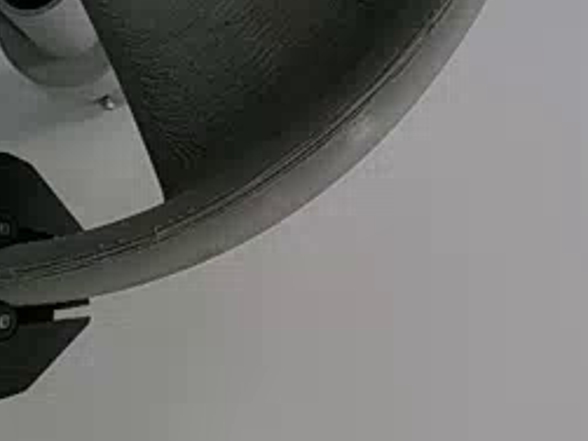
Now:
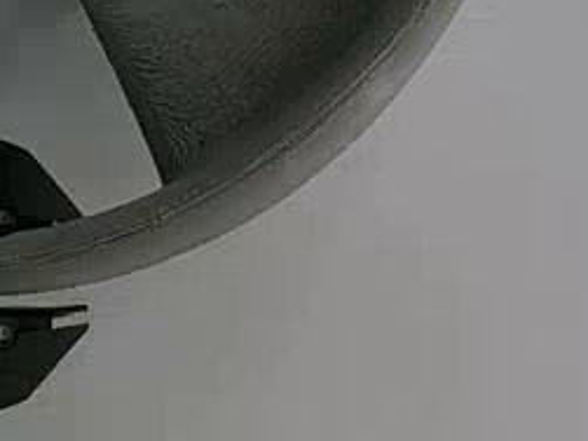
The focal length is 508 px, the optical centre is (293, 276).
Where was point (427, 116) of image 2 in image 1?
[294, 242]
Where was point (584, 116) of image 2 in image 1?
[389, 257]
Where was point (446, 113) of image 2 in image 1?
[305, 243]
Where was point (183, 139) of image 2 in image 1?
moved
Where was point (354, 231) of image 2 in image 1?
[238, 307]
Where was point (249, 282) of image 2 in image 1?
[166, 329]
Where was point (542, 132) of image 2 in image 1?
[362, 263]
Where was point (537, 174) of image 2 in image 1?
[356, 289]
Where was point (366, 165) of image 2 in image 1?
[252, 267]
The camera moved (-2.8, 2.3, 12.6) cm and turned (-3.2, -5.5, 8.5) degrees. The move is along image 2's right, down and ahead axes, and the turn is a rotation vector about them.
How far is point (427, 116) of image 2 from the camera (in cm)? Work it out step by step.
In image 1: (294, 242)
Lens distortion: small
Corrected for the turn = (294, 242) rotated by (3.2, 5.5, -8.5) degrees = (336, 210)
Shift in y = 210 − 116 = 94 px
Pixels from centre = 210 − 276 = -66 px
Depth = (focal length × move down − pixels from centre × move ahead) / shift = (508 × 2.3 − (-66) × 12.6) / 94 = (1168.4 − (-831.6)) / 94 = 2000 / 94 = 21.3 cm
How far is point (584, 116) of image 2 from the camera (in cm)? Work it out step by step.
In image 1: (389, 257)
Lens distortion: small
Corrected for the turn = (389, 257) rotated by (3.2, 5.5, -8.5) degrees = (435, 210)
Shift in x = 435 − 584 = -149 px
Pixels from centre = 435 − 293 = 142 px
Depth = (focal length × move right − pixels from centre × move ahead) / shift = (508 × (-2.8) − 142 × 12.6) / (-149) = (-1422.4 − 1789.2) / (-149) = -3211.6 / (-149) = 21.6 cm
